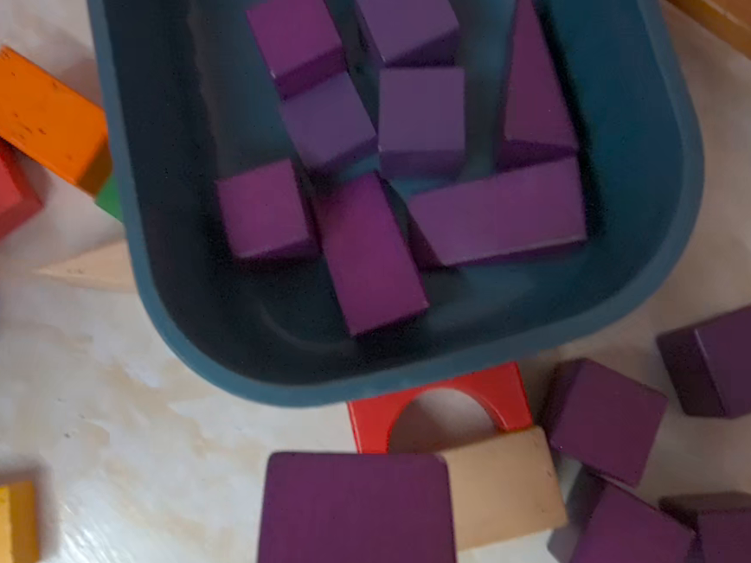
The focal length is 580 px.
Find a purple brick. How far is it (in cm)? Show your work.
Position in the image: (421, 119)
Edge pixels: (378, 124), (466, 121)
Size in pixels = √((466 - 378)² + (124 - 121)²) = 88 px
Physical size ≈ 3.0 cm
Distance from the camera = focal length · physical size / size in pixels = 580 · 3.0 / 88 = 19.8 cm
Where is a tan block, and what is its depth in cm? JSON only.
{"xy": [503, 499], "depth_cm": 18.4}
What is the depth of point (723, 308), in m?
0.215
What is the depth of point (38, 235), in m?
0.240
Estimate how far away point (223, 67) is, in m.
0.242
